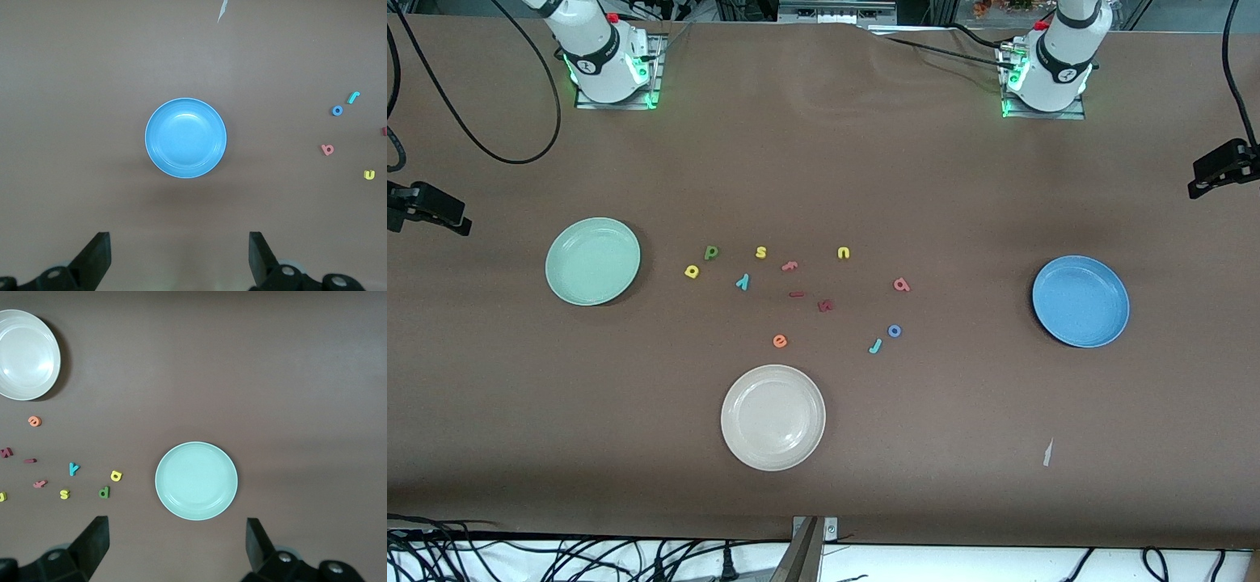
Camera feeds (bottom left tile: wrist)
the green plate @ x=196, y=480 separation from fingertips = 0.423 m
